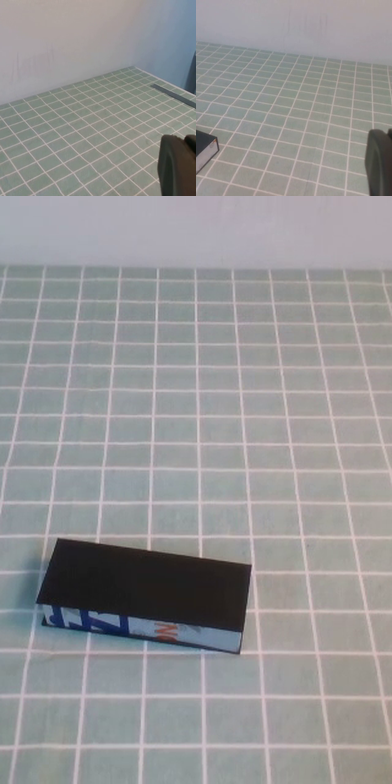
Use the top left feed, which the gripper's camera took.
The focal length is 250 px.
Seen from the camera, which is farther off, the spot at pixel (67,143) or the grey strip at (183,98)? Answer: The grey strip at (183,98)
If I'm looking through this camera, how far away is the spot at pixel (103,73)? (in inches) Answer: 37.2 in
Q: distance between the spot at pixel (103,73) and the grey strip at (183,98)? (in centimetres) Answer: 30.3 cm
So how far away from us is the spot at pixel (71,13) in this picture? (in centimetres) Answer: 73.6 cm
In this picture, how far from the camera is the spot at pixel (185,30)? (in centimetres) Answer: 116.3 cm
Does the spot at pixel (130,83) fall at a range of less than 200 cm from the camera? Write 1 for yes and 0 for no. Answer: 1
